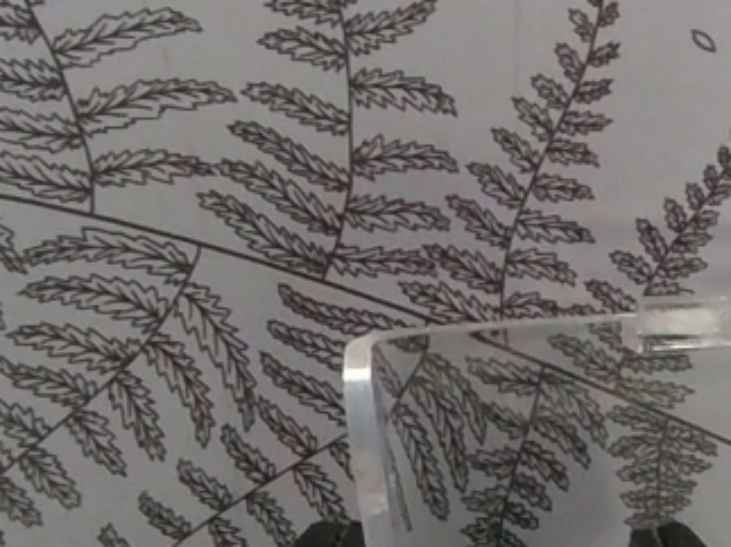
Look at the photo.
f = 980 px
the point at column 648, row 322 camera range - 10.5 cm
measured distance the point at column 93, row 215 to the point at column 109, row 53 - 1.7 cm
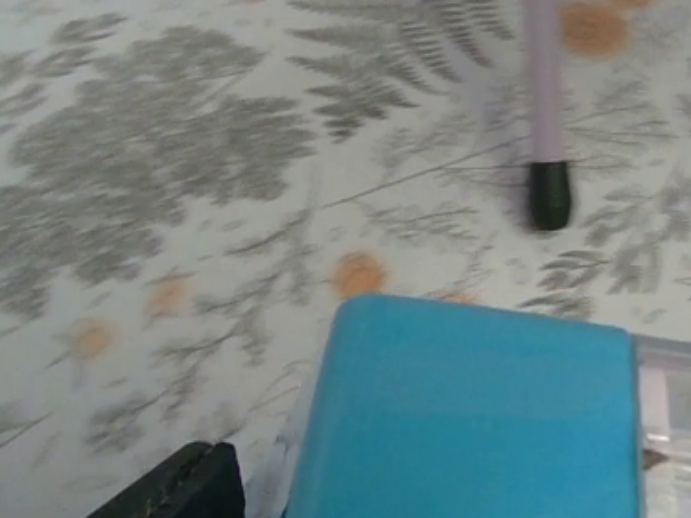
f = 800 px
the point at column 303, row 212 camera range - 31.1 cm
measured distance the point at column 218, row 360 to the point at column 568, row 493 - 21.3 cm
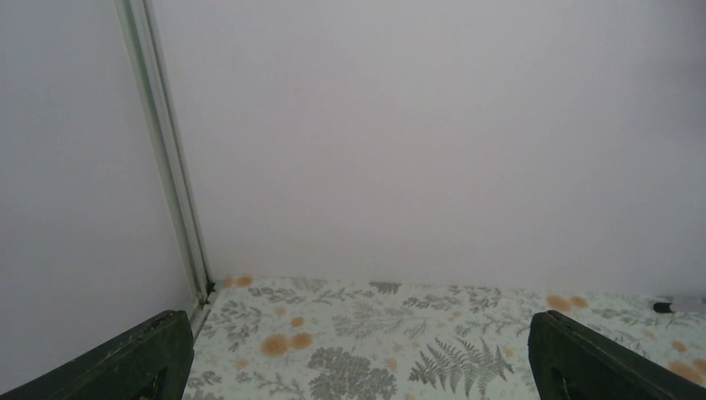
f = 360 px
the point at column 26, row 172 camera range - 32.2 cm
measured distance the point at column 588, row 130 to the point at column 478, row 364 - 37.5 cm
